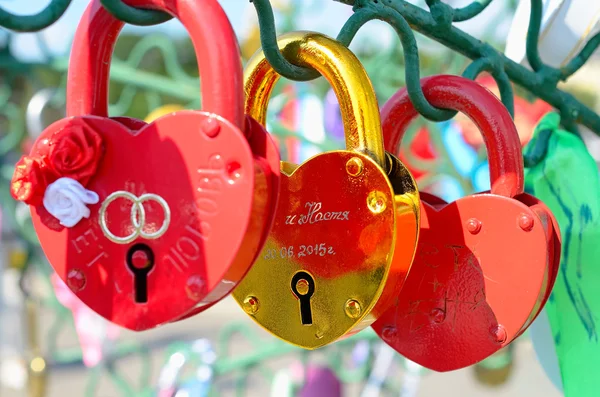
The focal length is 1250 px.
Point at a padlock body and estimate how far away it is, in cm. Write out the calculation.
Position in the image: (168, 217)
Edge pixels: (80, 297), (236, 129)
Span in pixels = √((236 - 80)² + (297 - 129)²) = 229 px
True span ≈ 5.3 cm
Distance from the camera = focal length · true span / span in pixels = 1250 · 5.3 / 229 = 28.9 cm
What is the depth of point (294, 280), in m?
0.338
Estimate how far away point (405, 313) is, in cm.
37.7
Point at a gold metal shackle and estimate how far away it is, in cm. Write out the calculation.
Position in the image: (338, 78)
Edge pixels: (259, 50), (380, 121)
Span in pixels = √((380 - 259)² + (121 - 50)²) = 140 px
True span ≈ 3.8 cm
Distance from the camera = focal length · true span / span in pixels = 1250 · 3.8 / 140 = 33.9 cm
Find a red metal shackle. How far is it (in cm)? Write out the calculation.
Position in the image: (477, 113)
Edge pixels: (399, 91), (522, 156)
Span in pixels = √((522 - 399)² + (156 - 91)²) = 139 px
True span ≈ 4.2 cm
Distance from the camera = focal length · true span / span in pixels = 1250 · 4.2 / 139 = 37.8 cm
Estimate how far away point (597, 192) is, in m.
0.434
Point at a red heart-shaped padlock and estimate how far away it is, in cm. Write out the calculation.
Position in the image: (471, 246)
Edge pixels: (465, 366), (479, 86)
Span in pixels = √((479 - 465)² + (366 - 86)²) = 280 px
True span ≈ 8.3 cm
Distance from the camera = focal length · true span / span in pixels = 1250 · 8.3 / 280 = 37.1 cm
